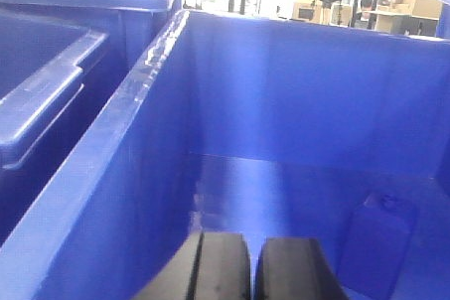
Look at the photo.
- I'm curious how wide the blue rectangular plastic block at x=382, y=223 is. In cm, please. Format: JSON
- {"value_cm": 4.3}
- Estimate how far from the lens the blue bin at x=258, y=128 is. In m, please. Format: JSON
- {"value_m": 0.582}
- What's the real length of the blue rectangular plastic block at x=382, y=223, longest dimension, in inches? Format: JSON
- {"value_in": 3.3}
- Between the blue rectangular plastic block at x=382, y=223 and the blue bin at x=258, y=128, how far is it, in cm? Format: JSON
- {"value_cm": 24.3}
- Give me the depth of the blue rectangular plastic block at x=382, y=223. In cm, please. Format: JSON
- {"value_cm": 37.0}
